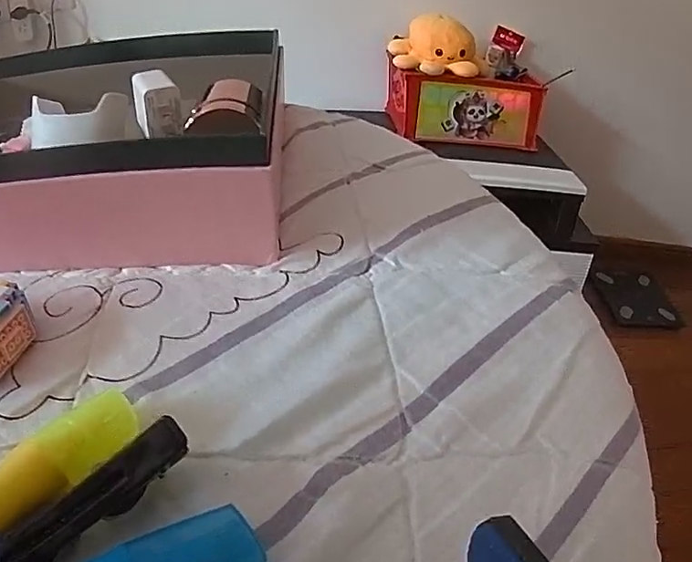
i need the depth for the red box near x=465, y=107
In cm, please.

Estimated at 116.4 centimetres.

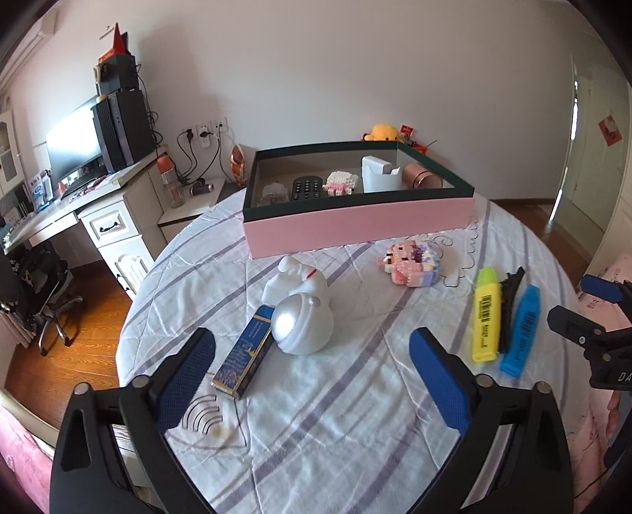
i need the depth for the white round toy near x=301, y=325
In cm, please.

Estimated at 14.9 centimetres.

